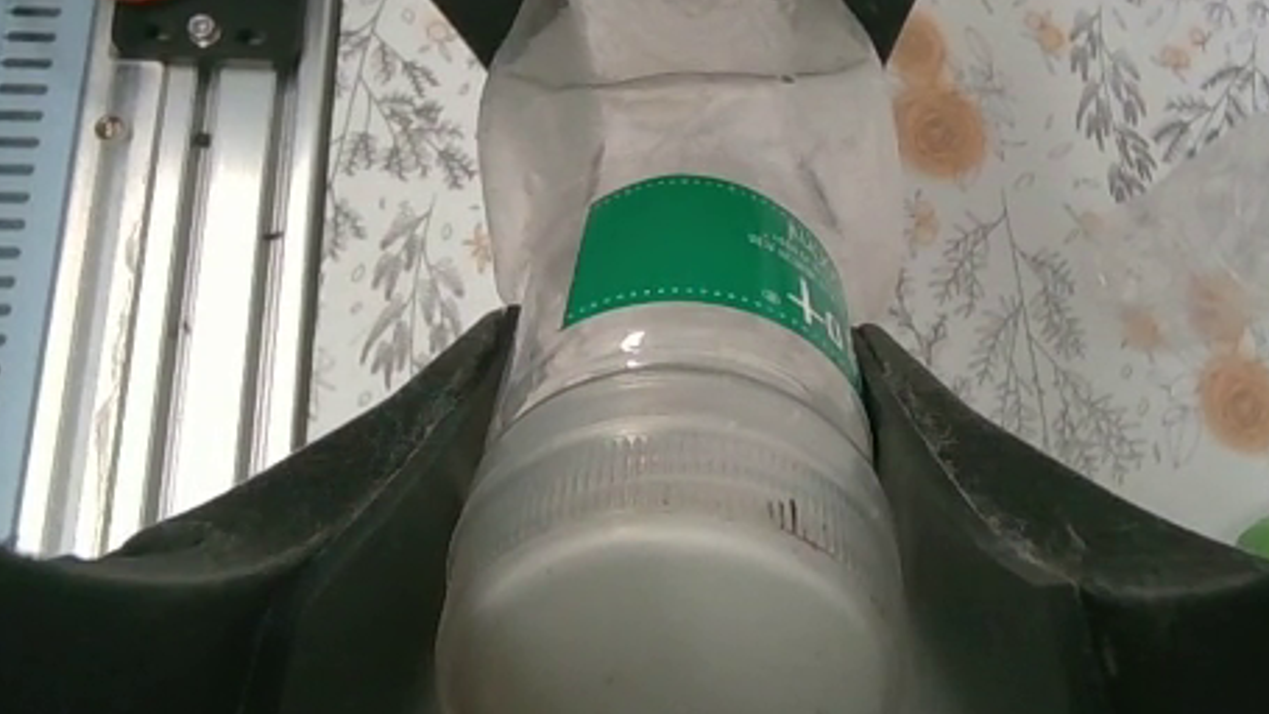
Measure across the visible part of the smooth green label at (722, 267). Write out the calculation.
Actual size ≈ 3.0 cm
Endpoints: (585, 241), (842, 290)
Size in pixels = √((842 - 585)² + (290 - 241)²) = 262 px
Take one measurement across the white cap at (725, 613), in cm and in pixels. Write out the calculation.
Actual size ≈ 3.8 cm
Endpoints: (449, 572), (898, 640)
Size in pixels = √((898 - 449)² + (640 - 572)²) = 454 px
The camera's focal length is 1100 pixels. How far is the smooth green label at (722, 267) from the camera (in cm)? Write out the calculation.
Distance = focal length × actual size / size in pixels = 1100 × 3.0 / 262 = 12.6 cm
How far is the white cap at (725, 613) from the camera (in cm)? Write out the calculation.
Distance = focal length × actual size / size in pixels = 1100 × 3.8 / 454 = 9.2 cm
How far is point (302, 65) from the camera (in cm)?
44.3
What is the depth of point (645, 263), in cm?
11.5
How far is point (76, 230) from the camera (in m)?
0.41
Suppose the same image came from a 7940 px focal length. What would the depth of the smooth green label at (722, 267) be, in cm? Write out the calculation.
Distance = focal length × actual size / size in pixels = 7940 × 3.0 / 262 = 90.9 cm
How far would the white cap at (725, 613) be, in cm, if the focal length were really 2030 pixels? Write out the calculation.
Distance = focal length × actual size / size in pixels = 2030 × 3.8 / 454 = 17.0 cm
